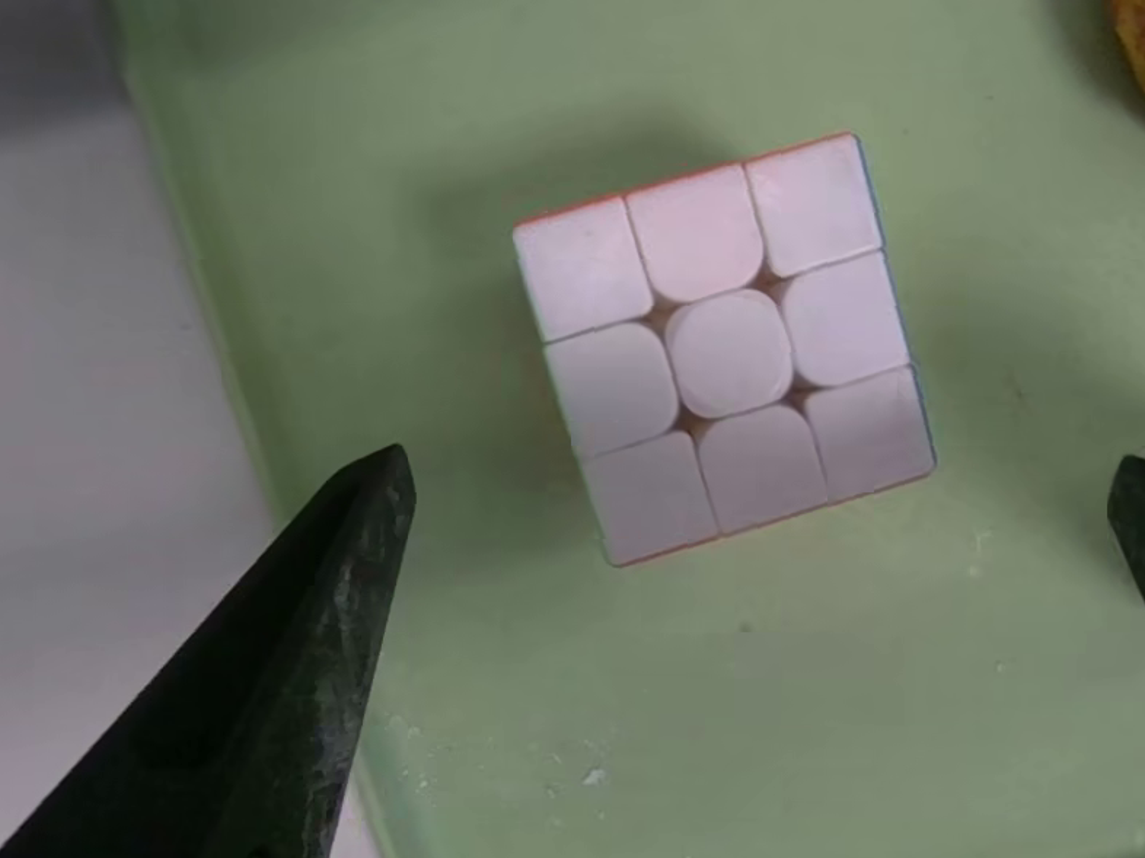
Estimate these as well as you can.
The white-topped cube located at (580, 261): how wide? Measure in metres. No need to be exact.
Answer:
That'd be about 0.02 metres.
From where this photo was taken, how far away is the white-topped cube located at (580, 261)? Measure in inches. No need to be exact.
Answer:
The depth is 6 inches.
